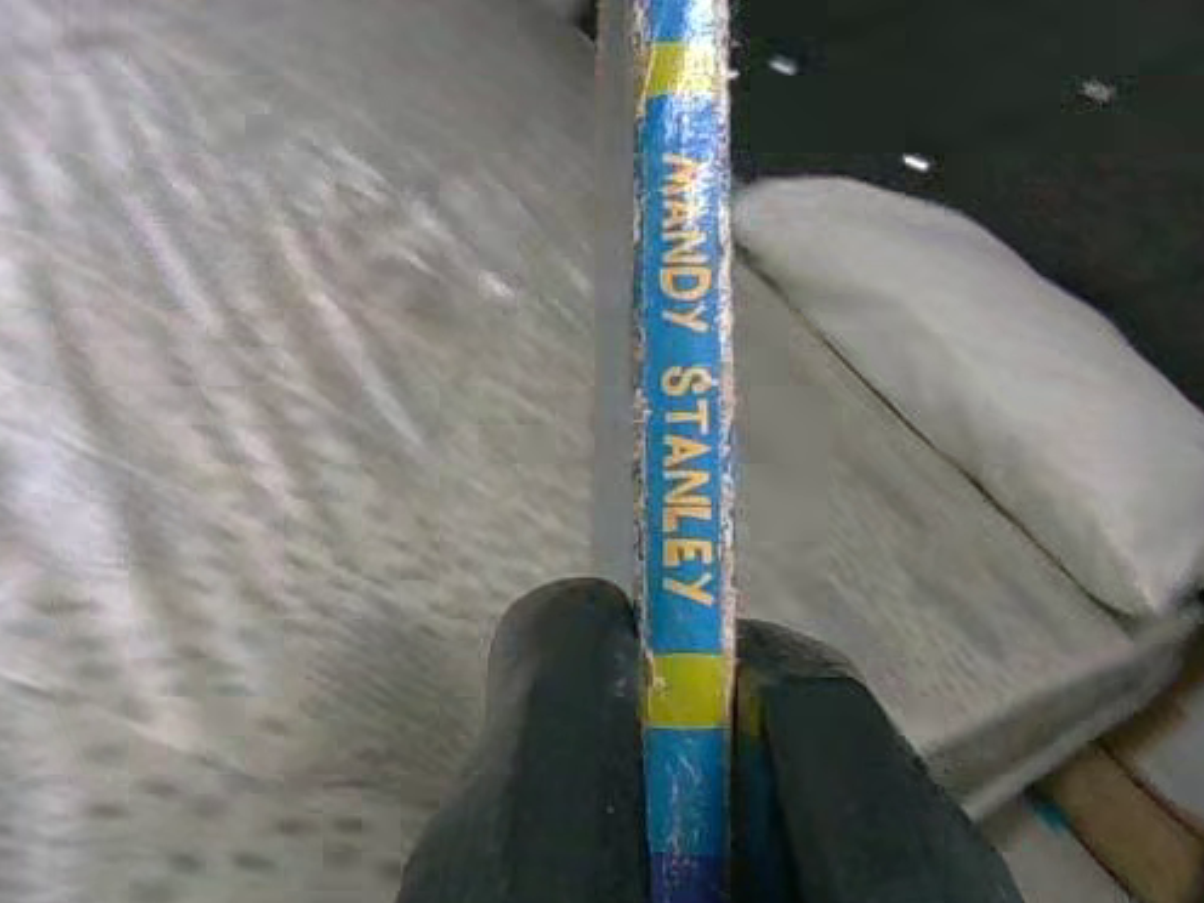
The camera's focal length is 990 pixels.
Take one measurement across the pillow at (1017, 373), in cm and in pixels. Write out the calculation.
True span ≈ 21.3 cm
Endpoints: (946, 454), (1080, 304)
Span in pixels = sqrt((1080 - 946)^2 + (454 - 304)^2) = 201 px
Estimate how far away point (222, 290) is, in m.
0.47
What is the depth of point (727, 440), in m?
0.08
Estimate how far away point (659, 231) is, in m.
0.09
